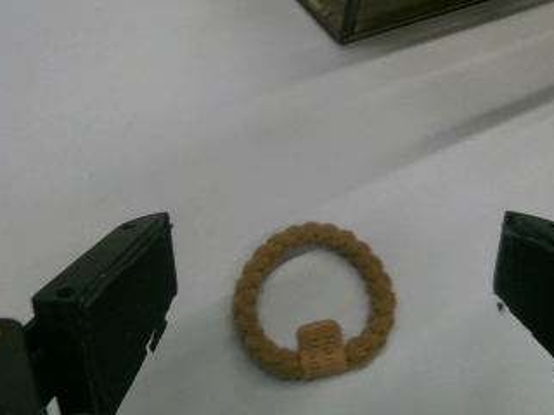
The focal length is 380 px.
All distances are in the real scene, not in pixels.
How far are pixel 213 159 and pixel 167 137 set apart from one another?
25 millimetres

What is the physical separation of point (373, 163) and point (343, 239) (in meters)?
0.046

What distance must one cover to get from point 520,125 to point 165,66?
18.8cm

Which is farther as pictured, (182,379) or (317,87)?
(317,87)

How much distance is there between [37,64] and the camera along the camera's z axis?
7.66 inches

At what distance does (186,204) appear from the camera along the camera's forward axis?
0.514 ft

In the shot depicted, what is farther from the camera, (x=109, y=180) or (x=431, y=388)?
(x=109, y=180)

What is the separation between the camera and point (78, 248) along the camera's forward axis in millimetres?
145

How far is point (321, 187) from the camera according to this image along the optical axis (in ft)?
0.537

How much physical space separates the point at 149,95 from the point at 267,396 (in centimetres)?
14.6

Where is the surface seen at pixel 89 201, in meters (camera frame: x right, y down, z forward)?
(-0.076, -0.002, 0.156)

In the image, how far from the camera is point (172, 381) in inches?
4.84

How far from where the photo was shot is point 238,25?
219mm

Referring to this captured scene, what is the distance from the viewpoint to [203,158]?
0.169 metres

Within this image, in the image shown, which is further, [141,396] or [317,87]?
[317,87]

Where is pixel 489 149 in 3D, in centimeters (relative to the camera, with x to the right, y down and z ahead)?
(10.4, -2.9, 17.9)

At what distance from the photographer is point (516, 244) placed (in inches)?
3.23

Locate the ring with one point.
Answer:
[321,346]
